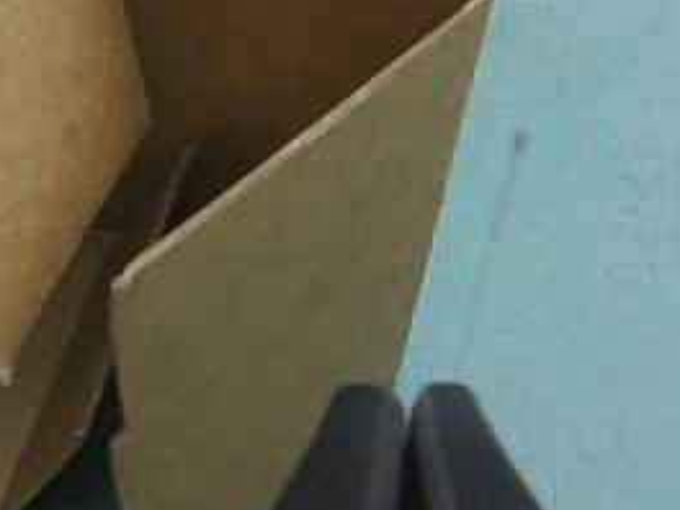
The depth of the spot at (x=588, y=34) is 462 millimetres.
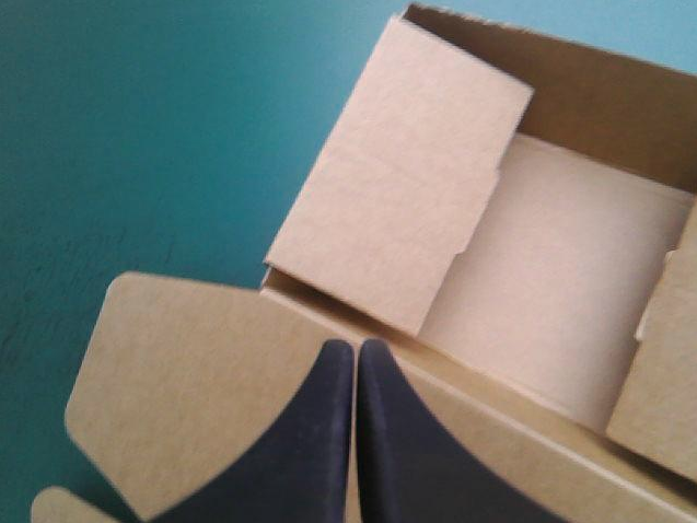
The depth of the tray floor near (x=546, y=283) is 371 millimetres.
